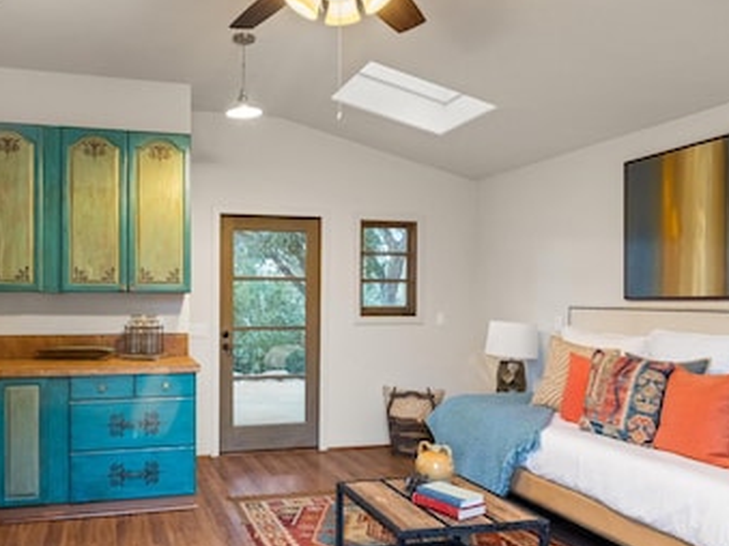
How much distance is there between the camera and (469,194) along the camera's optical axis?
19.6ft

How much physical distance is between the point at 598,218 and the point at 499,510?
2.62 metres

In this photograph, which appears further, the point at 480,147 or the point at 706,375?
the point at 480,147

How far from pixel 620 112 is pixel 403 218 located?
1968 mm

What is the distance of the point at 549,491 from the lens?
342 cm

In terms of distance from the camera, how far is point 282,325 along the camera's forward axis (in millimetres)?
5185

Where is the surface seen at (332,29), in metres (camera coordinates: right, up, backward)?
(-0.21, 1.35, -3.64)

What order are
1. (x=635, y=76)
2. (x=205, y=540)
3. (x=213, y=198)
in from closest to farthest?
1. (x=205, y=540)
2. (x=635, y=76)
3. (x=213, y=198)

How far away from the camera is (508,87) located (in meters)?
4.11

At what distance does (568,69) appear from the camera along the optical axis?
12.4 feet

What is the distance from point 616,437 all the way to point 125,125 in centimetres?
353

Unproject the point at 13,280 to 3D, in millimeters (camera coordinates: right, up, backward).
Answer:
(-2170, -42, -3574)

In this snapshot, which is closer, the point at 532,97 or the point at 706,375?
the point at 706,375

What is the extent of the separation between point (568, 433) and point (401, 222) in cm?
267

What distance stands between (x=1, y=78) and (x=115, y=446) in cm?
249

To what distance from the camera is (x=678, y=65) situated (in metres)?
3.55

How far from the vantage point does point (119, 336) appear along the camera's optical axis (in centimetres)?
404

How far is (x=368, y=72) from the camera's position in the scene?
471cm

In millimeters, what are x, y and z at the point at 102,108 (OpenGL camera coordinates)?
(-1781, 1106, -4091)

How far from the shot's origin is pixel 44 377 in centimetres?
328

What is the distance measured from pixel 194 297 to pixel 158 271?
0.96m

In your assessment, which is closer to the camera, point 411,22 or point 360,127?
point 411,22

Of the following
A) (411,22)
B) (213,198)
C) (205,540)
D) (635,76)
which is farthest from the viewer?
(213,198)
